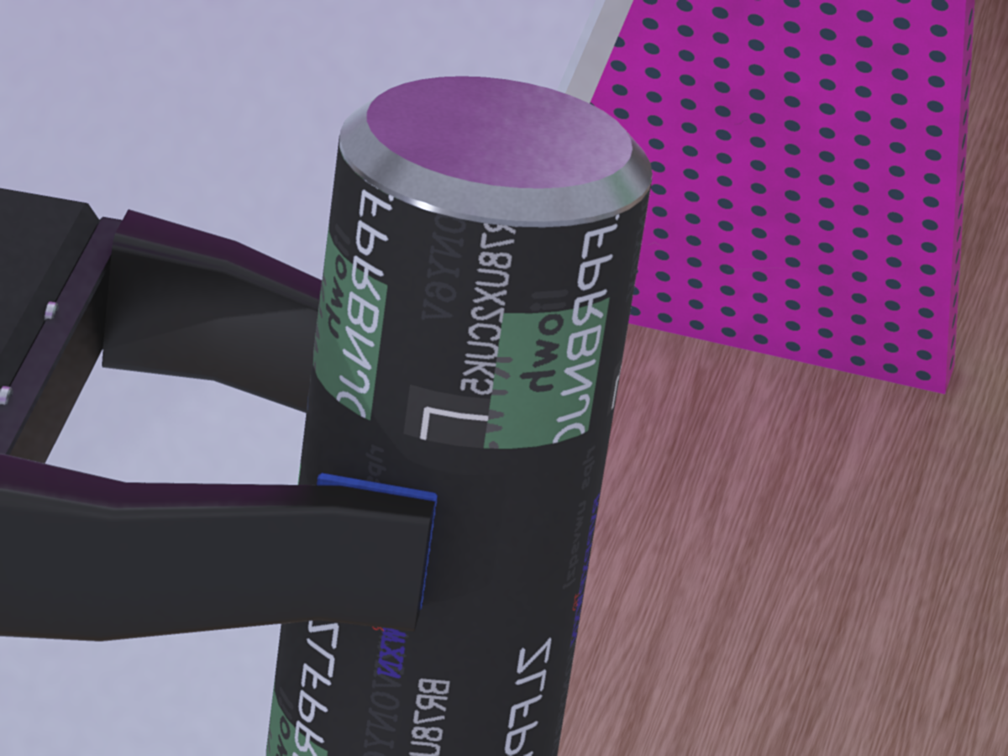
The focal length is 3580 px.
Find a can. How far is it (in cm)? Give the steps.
Location: (467, 406)
Edge pixels: (306, 407), (608, 443)
Span in the image = sqrt((608 - 306)^2 + (443 - 407)^2) = 304 px
True span ≈ 5.2 cm
Distance from the camera = focal length * true span / span in the image = 3580 * 5.2 / 304 = 61.2 cm
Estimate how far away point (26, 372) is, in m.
0.62
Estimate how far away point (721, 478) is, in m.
1.88
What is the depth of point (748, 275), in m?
1.88
